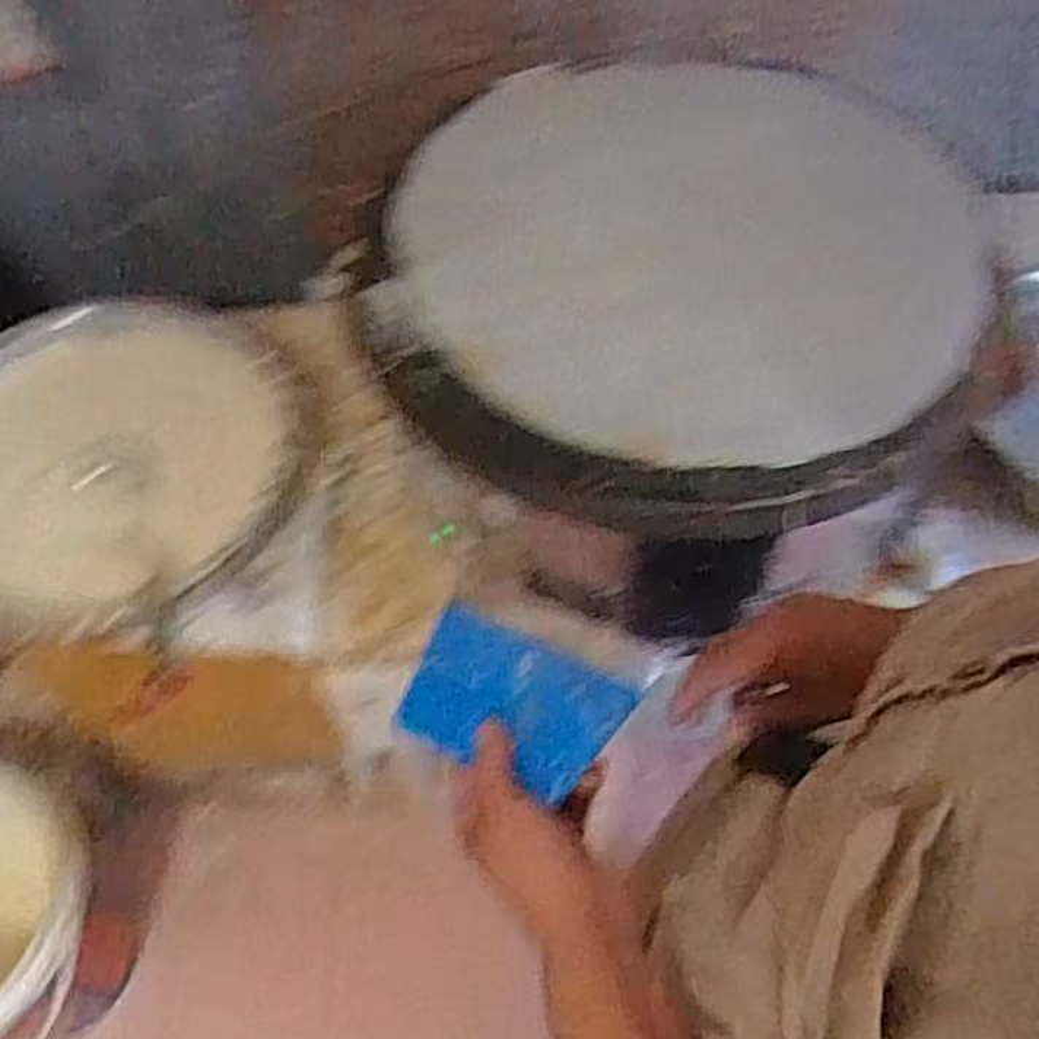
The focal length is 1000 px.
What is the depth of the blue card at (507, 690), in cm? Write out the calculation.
Edges: (419, 659), (602, 750)
Real size ≈ 11.4 cm
Size in the image = √((602 − 419)² + (750 − 659)²) = 204 px
Distance from the camera = focal length × real size ÷ size in the image = 1000 × 11.4 ÷ 204 = 55.9 cm
